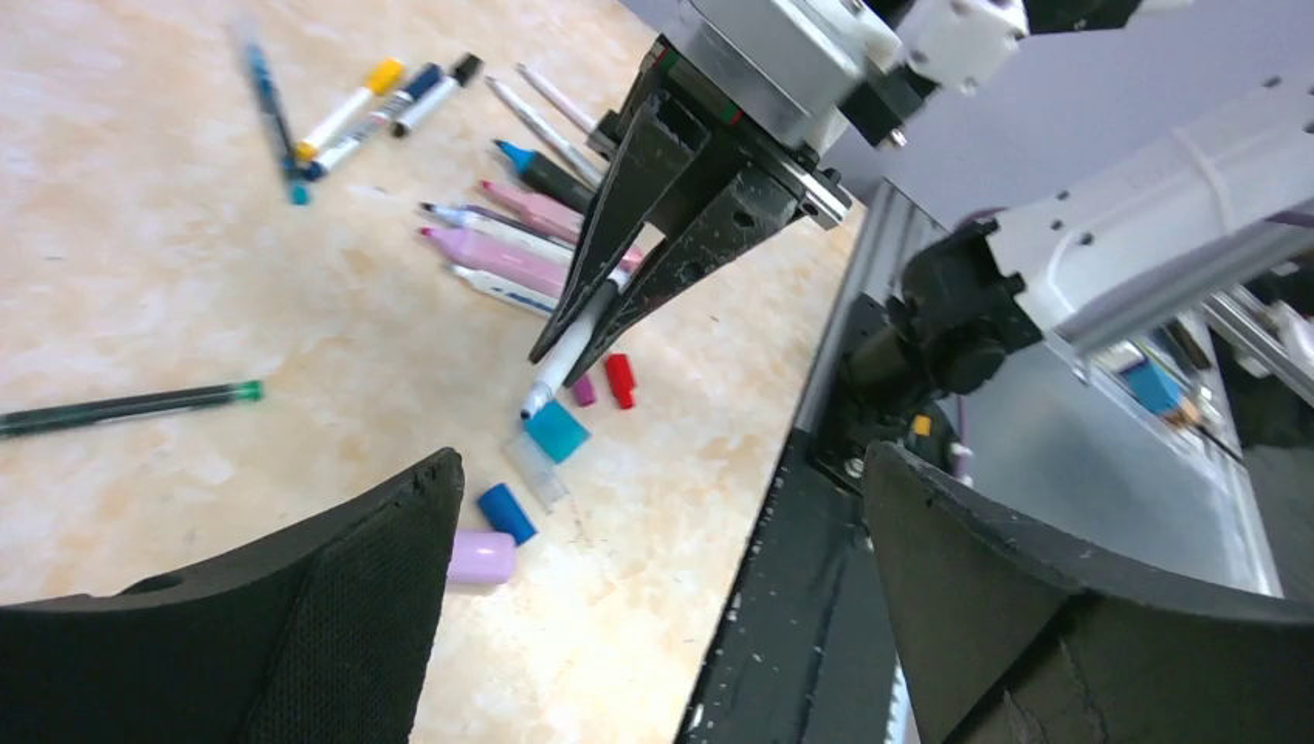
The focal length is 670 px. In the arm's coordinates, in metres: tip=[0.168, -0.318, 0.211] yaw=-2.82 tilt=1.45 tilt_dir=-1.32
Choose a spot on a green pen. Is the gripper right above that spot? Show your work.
Green pen: at (47, 419)
Spot straight below the gripper: (433, 624)
Gap right in the picture ≈ -0.157 m
Gap up in the picture ≈ 0.056 m
Picture right, in the arm's axes = (cos(yaw), sin(yaw)) = (cos(-2.82), sin(-2.82)) = (-0.949, -0.316)
Picture up, in the arm's axes = (-sin(yaw), cos(yaw)) = (0.316, -0.949)
Move = gap right × picture right + gap up × picture up = -0.157 × (-0.949, -0.316) + 0.056 × (0.316, -0.949) = (0.167, -0.004) m
New position = tip + move = (0.168, -0.318) + (0.167, -0.004) = (0.335, -0.322) m
Length of the move = √(0.167² + (-0.004)²) = 0.167 m
Lined up (within 0.02 m)? 0.167 ≥ 0.02, so no
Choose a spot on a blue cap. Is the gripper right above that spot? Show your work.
Blue cap: at (499, 507)
Spot straight below the gripper: (433, 624)
Gap right in the picture ≈ 0.018 m
Gap up in the picture ≈ 0.054 m
Picture right, in the arm's axes = (cos(yaw), sin(yaw)) = (cos(-2.82), sin(-2.82)) = (-0.949, -0.316)
Picture up, in the arm's axes = (-sin(yaw), cos(yaw)) = (0.316, -0.949)
Move = gap right × picture right + gap up × picture up = 0.018 × (-0.949, -0.316) + 0.054 × (0.316, -0.949) = (0.000, -0.057) m
New position = tip + move = (0.168, -0.318) + (0.000, -0.057) = (0.168, -0.375) m
Length of the move = √(0.000² + (-0.057)²) = 0.057 m
Lined up (within 0.02 m)? 0.057 ≥ 0.02, so no
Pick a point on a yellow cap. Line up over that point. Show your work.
Yellow cap: at (385, 76)
Spot straight below the gripper: (433, 624)
Gap right in the picture ≈ -0.093 m
Gap up in the picture ≈ 0.316 m
Picture right, in the arm's axes = (cos(yaw), sin(yaw)) = (cos(-2.82), sin(-2.82)) = (-0.949, -0.316)
Picture up, in the arm's axes = (-sin(yaw), cos(yaw)) = (0.316, -0.949)
Move = gap right × picture right + gap up × picture up = -0.093 × (-0.949, -0.316) + 0.316 × (0.316, -0.949) = (0.188, -0.270) m
New position = tip + move = (0.168, -0.318) + (0.188, -0.270) = (0.356, -0.588) m
Length of the move = √(0.188² + (-0.270)²) = 0.329 m
Lined up already (within 0.02 m)? 0.329 ≥ 0.02, so no
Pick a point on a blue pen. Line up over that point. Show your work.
Blue pen: at (276, 109)
Spot straight below the gripper: (433, 624)
Gap right in the picture ≈ -0.137 m
Gap up in the picture ≈ 0.254 m
Picture right, in the arm's axes = (cos(yaw), sin(yaw)) = (cos(-2.82), sin(-2.82)) = (-0.949, -0.316)
Picture up, in the arm's axes = (-sin(yaw), cos(yaw)) = (0.316, -0.949)
Move = gap right × picture right + gap up × picture up = -0.137 × (-0.949, -0.316) + 0.254 × (0.316, -0.949) = (0.210, -0.198) m
New position = tip + move = (0.168, -0.318) + (0.210, -0.198) = (0.378, -0.516) m
Length of the move = √(0.210² + (-0.198)²) = 0.289 m
Lined up already (within 0.02 m)? 0.289 ≥ 0.02, so no
